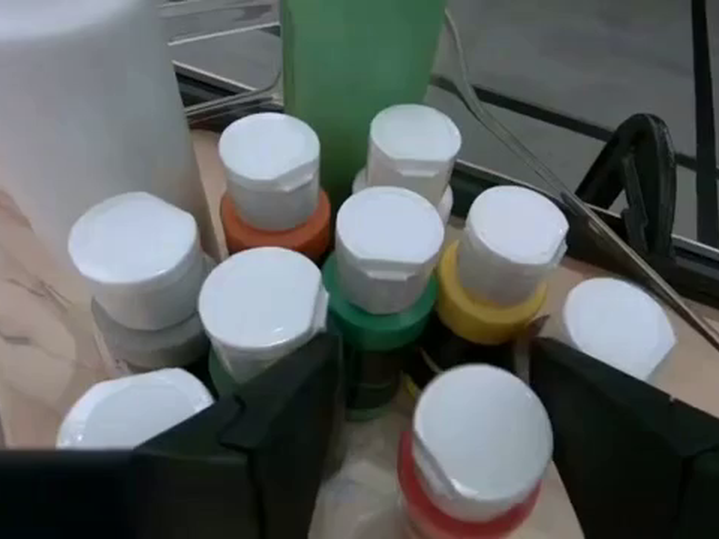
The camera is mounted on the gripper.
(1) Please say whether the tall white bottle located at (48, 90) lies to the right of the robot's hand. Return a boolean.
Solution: false
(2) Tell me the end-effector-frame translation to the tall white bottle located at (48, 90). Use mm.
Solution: left: 78 mm / up: 56 mm / forward: 6 mm
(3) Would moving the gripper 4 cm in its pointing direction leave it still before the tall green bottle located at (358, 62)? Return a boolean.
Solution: true
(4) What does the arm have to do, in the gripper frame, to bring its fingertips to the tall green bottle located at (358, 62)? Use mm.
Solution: left: 20 mm / up: 63 mm / forward: 52 mm
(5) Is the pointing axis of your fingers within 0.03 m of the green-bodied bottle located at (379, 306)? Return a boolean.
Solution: true
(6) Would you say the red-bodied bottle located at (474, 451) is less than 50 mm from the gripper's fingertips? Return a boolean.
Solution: true
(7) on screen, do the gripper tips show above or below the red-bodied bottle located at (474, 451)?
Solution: above
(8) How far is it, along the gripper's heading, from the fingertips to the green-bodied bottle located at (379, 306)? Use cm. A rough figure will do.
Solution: 2 cm
